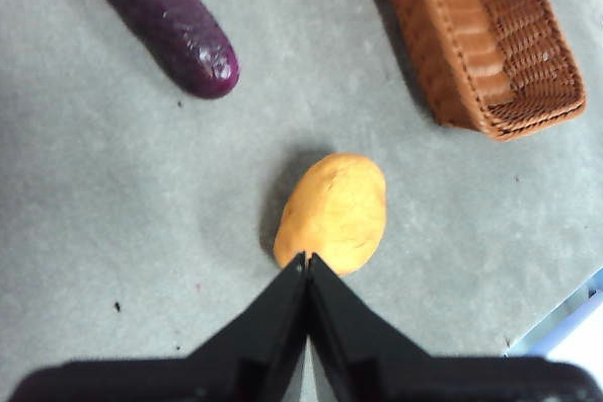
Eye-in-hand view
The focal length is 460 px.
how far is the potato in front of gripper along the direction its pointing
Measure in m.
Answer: 0.122
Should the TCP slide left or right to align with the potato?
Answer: right
